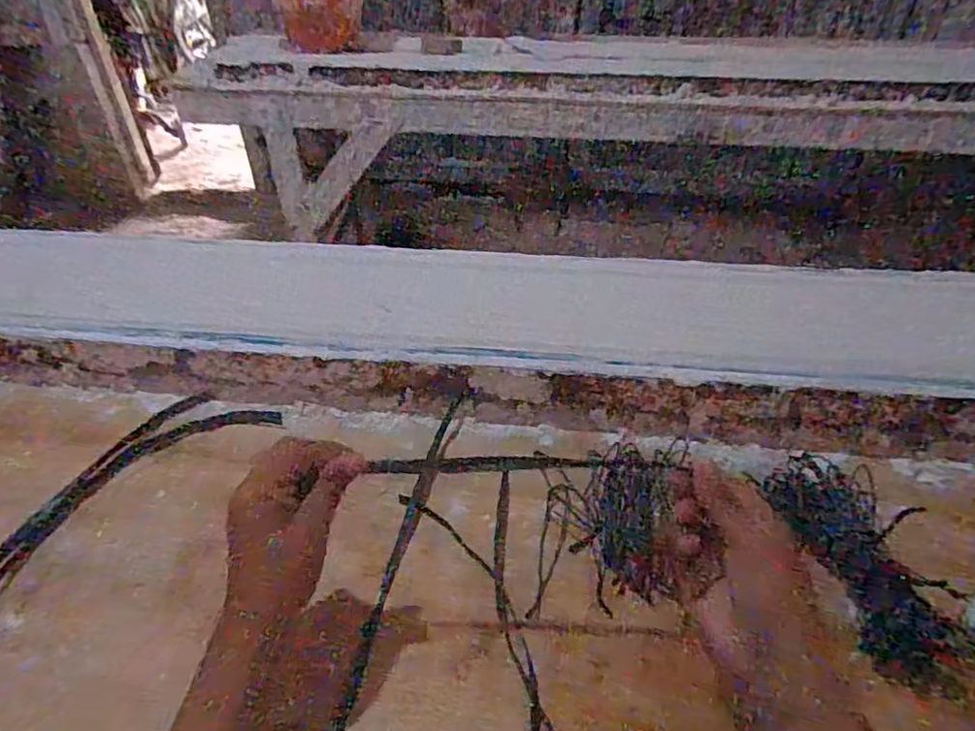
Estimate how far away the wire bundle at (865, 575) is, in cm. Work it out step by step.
Endpoints: (789, 455), (932, 681)
Real span ≈ 18.8 cm
Span in the image = √((932 - 789)² + (681 - 455)²) = 267 px
Focal length ≈ 610 px
Depth = focal length · real span / span in the image = 610 · 18.8 / 267 = 43.0 cm
